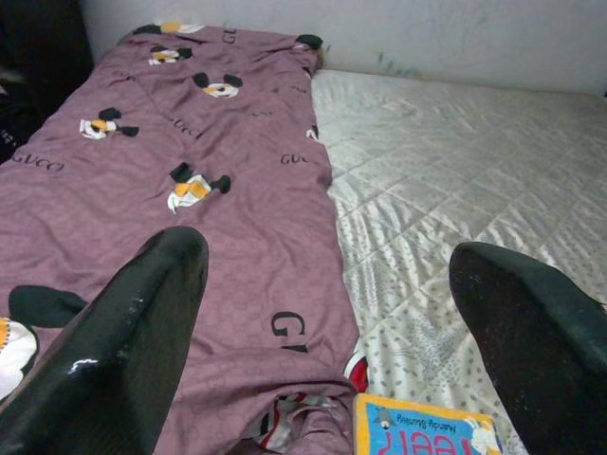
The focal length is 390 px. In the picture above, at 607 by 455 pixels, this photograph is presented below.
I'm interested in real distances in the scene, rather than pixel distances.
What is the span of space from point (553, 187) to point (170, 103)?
2.983 ft

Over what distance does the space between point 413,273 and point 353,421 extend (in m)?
0.278

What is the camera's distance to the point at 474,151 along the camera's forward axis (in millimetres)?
968

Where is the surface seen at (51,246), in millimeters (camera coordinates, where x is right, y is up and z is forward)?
(-363, -28, 551)

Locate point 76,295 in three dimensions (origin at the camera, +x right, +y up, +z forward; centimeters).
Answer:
(-28.8, -8.5, 48.5)

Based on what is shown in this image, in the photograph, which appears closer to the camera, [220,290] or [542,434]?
[542,434]

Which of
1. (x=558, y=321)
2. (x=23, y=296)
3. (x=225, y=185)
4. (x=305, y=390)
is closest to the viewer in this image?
(x=558, y=321)

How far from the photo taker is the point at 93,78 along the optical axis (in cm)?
98.6

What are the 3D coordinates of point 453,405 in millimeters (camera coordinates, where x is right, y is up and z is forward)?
(175, -210, 453)

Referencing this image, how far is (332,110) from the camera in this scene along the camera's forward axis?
105.8 centimetres

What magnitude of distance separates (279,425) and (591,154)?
1.112 meters

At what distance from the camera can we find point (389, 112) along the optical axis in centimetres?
110.0

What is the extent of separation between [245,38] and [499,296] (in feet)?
4.322

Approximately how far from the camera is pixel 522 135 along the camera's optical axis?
1.085 metres

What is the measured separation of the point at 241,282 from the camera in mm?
529

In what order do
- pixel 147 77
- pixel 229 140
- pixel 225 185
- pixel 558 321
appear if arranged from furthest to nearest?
pixel 147 77
pixel 229 140
pixel 225 185
pixel 558 321

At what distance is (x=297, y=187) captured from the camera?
0.711 meters

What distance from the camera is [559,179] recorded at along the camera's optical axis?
907mm

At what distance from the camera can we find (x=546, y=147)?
3.419 ft

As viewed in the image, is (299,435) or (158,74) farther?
(158,74)

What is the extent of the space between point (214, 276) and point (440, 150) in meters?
0.673

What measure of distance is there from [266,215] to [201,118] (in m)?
0.373

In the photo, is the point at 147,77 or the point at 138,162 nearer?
the point at 138,162
